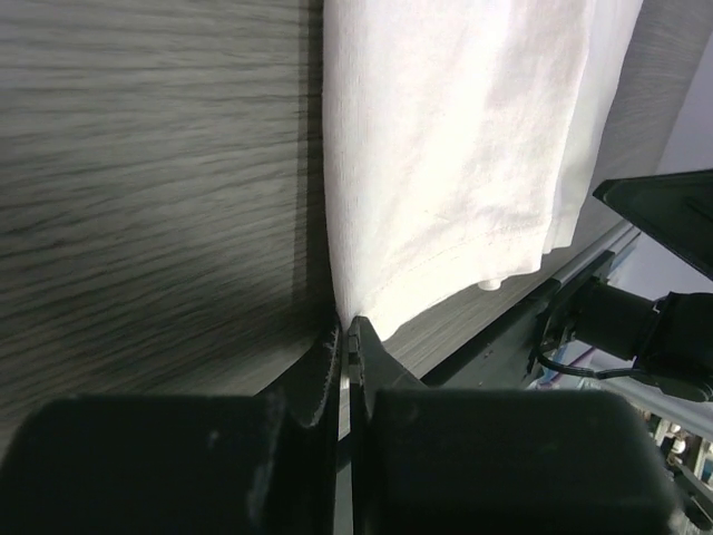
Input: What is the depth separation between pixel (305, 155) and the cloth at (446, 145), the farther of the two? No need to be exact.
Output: Approximately 4 centimeters
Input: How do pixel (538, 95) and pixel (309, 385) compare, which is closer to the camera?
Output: Pixel (309, 385)
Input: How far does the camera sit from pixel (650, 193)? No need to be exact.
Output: Approximately 24 centimeters
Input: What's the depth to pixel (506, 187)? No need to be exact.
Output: Approximately 19 centimeters
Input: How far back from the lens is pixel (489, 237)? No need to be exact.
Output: Approximately 20 centimeters
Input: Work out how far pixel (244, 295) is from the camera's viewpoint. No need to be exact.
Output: Approximately 12 centimeters
